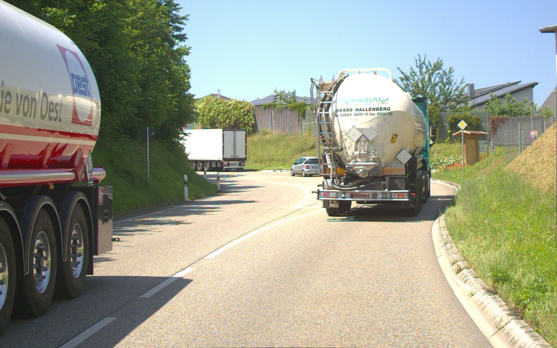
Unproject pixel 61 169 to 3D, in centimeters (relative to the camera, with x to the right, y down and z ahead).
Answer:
(-233, -1, 1076)

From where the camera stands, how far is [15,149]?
9.01 metres

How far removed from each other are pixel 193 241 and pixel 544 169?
11.5 meters

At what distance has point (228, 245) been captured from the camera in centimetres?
1781

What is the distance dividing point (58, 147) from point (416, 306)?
4.07 metres

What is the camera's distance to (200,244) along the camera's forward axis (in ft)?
58.9

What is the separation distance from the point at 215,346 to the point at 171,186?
32.0 metres

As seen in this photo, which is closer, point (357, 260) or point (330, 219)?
point (357, 260)

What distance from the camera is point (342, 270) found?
13815 millimetres

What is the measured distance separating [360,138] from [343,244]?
21.9 ft

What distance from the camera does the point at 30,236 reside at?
8.88m

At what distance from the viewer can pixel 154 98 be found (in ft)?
148

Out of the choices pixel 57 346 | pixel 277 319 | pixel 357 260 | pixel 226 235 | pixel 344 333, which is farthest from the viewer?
pixel 226 235

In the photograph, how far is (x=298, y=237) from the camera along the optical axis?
2010cm

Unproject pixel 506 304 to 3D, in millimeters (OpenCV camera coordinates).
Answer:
(2141, 1236, 9255)

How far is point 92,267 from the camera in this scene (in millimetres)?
11306

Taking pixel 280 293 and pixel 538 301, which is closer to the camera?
pixel 538 301

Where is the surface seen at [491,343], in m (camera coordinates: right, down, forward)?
(1.74, 1.40, 8.07)

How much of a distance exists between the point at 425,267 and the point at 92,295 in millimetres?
5090

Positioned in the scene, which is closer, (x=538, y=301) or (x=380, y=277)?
(x=538, y=301)

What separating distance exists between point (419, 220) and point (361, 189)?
221 cm

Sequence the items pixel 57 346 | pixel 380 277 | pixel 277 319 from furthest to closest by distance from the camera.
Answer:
1. pixel 380 277
2. pixel 277 319
3. pixel 57 346

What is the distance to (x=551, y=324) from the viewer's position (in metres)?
7.64
